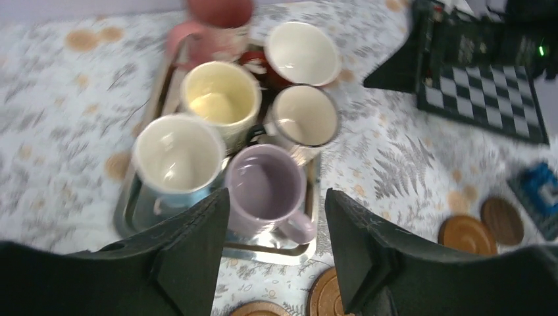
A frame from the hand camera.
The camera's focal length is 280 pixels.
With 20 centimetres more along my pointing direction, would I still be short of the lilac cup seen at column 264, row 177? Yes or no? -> no
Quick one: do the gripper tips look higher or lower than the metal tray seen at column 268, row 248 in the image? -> The gripper tips are higher in the image.
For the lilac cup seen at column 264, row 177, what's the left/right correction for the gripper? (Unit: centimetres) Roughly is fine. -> Probably 2 centimetres to the left.
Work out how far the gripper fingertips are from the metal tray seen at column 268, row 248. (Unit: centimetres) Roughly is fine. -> About 25 centimetres from the metal tray seen at column 268, row 248.
